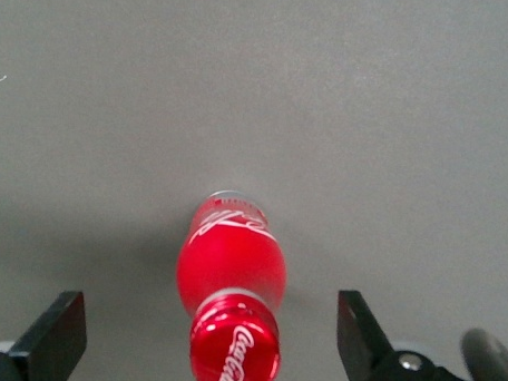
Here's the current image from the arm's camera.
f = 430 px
end effector tip to the red cap at pixel [234, 328] distance (m): 0.05
lateral gap to the bottle at pixel [232, 264] (m; count left as positive): -0.01
